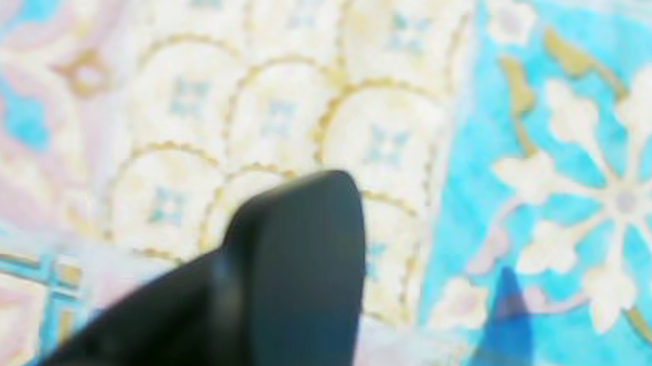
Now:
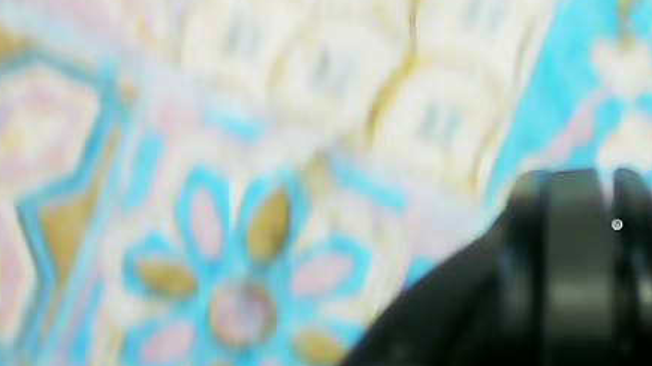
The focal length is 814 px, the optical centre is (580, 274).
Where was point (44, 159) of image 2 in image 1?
[5, 350]
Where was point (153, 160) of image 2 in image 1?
hidden
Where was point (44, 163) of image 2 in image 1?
[5, 354]
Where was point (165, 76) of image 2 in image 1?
[101, 257]
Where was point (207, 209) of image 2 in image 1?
out of view
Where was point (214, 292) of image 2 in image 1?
out of view
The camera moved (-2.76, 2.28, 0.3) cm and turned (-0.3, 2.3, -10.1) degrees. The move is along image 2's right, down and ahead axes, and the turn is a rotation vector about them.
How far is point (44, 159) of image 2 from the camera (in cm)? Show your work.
In image 1: (5, 350)
Lens distortion: small
Without the rotation = (5, 350) rotated by (0.3, -2.3, 10.1) degrees = (-49, 240)
Disparity in x = -49 − 44 = -93 px
Pixels from centre = -49 − 580 = -629 px
Depth = (focal length × move right − pixels from centre × move ahead) / disparity = (814 × (-2.76) − (-629) × 0.3) / (-93) = (-2246.64 − (-188.7)) / (-93) = -2057.94 / (-93) = 22.1 cm
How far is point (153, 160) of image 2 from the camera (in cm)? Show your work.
In image 1: hidden, so can't triangulate
Estimated depth ≈ 21.2 cm
